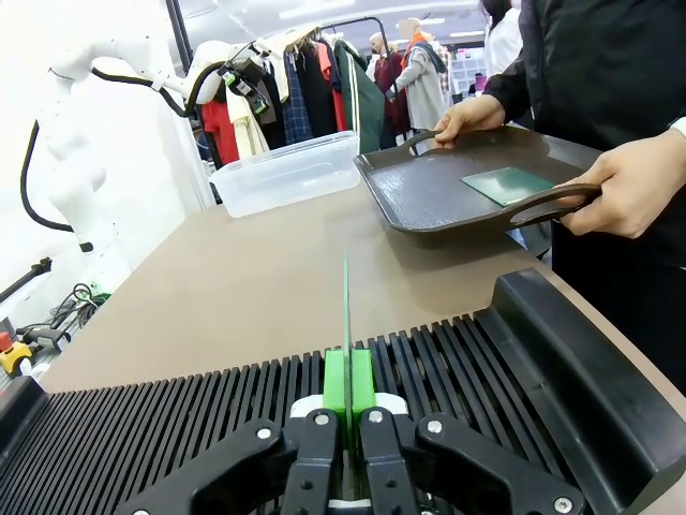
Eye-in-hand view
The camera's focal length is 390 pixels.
Prompt: Range to the spot at column 17, row 307?
a) 92.5 centimetres b) 31.9 centimetres c) 18.7 centimetres d) 54.3 centimetres
Response: a

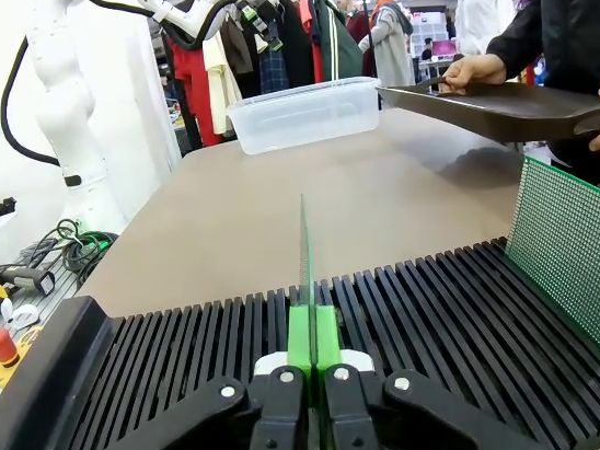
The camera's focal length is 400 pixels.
Prompt: Range to the spot at column 252, row 65?
a) 267.9 centimetres b) 184.4 centimetres
Response: b

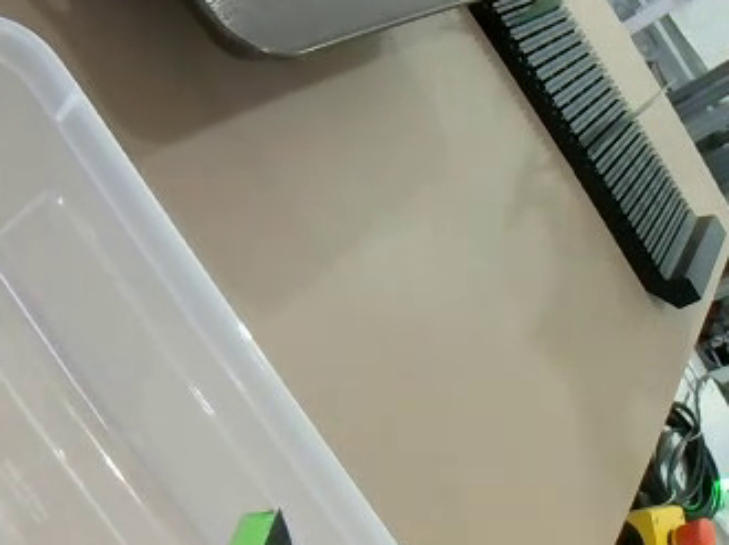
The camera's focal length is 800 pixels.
Prompt: Range to the spot at column 465, row 95?
a) 21.6 centimetres b) 39.2 centimetres c) 70.9 centimetres d) 12.0 centimetres
Response: c

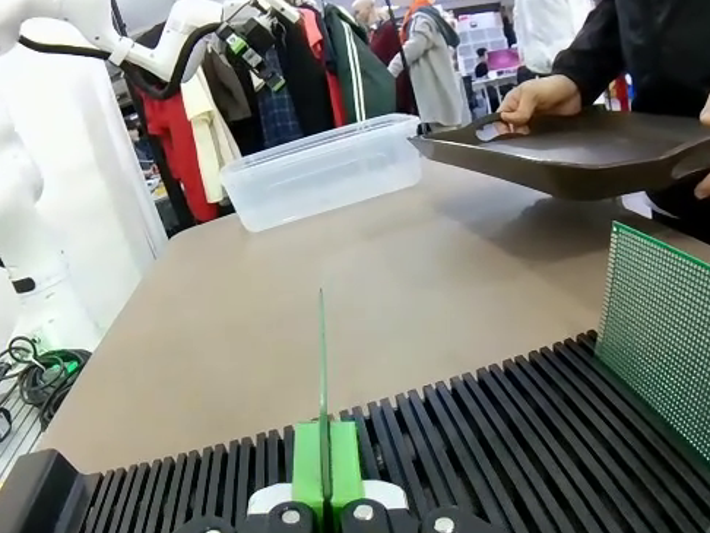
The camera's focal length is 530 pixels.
Prompt: Range to the spot at column 503, row 73?
a) 728.3 centimetres b) 461.6 centimetres
Response: a

